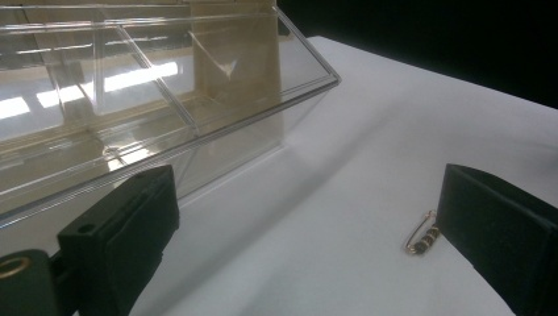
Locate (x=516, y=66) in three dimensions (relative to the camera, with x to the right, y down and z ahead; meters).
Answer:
(0.447, -0.173, 0.534)

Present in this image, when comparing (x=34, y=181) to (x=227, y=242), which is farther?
(x=34, y=181)

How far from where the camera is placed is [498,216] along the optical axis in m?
0.070

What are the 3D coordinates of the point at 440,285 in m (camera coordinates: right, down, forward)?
(0.100, 0.079, 0.176)

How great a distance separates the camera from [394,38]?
0.638m

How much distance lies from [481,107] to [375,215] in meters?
0.344

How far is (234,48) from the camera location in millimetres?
256

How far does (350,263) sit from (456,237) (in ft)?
0.363

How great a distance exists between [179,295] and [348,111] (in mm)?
290

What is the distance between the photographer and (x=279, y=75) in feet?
0.834

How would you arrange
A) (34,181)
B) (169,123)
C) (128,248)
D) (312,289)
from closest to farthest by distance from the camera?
1. (128,248)
2. (312,289)
3. (34,181)
4. (169,123)

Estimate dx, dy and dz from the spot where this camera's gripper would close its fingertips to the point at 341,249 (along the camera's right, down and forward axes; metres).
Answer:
(0.032, 0.053, 0.076)

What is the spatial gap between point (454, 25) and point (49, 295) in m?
0.705

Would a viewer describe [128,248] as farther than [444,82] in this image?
No

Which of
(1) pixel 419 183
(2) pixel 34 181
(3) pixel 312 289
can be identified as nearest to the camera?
(3) pixel 312 289

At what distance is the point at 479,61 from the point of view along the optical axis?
561 millimetres

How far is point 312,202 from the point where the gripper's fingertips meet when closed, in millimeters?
114

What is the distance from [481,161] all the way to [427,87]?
221mm

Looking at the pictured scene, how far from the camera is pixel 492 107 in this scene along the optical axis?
1.454 feet

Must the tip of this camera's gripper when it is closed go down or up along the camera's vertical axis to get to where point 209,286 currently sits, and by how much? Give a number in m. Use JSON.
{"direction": "down", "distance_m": 0.063}

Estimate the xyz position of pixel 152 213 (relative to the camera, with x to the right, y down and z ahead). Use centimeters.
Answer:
(-3.2, 1.4, 7.2)

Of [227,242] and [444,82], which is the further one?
[444,82]

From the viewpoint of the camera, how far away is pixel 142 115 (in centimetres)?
28.5

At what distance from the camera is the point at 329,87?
0.211m

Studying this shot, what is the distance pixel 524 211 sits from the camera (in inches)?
2.52

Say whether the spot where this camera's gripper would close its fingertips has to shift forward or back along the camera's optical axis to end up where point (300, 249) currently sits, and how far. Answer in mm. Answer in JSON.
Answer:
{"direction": "forward", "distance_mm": 71}

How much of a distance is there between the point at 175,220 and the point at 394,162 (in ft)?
0.806
